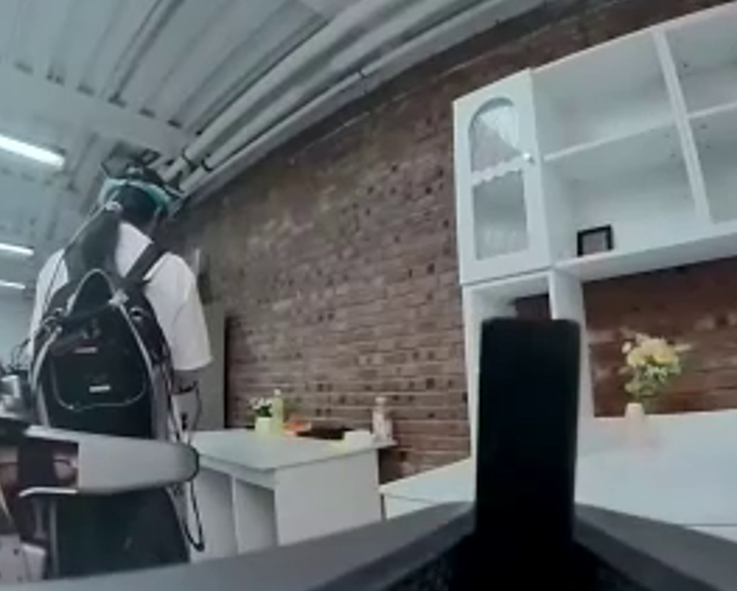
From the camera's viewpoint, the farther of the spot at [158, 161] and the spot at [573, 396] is the spot at [158, 161].
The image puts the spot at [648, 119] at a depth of 102 centimeters.
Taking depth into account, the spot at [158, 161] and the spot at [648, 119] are 343 centimeters apart.
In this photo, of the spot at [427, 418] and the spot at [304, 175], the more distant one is the spot at [304, 175].
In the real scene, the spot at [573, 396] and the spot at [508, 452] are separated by 2 centimeters, point to point.
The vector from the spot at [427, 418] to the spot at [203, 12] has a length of 235 centimeters.
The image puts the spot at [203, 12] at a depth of 212 centimeters.
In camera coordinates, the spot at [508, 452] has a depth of 9 centimeters.
